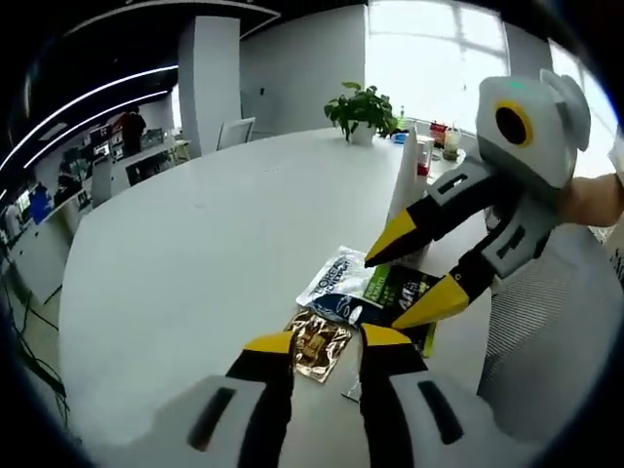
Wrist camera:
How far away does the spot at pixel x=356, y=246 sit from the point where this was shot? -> 0.306 m
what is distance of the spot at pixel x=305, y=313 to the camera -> 0.212 m
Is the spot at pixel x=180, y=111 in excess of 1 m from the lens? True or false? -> true
